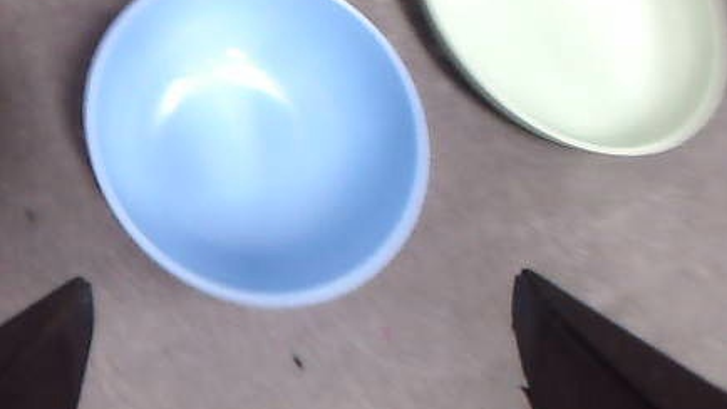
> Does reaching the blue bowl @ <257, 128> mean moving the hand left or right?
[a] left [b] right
a
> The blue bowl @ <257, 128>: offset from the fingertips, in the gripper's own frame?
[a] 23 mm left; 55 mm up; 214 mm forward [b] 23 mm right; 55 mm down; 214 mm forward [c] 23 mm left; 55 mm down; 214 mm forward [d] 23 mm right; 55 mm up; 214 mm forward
c
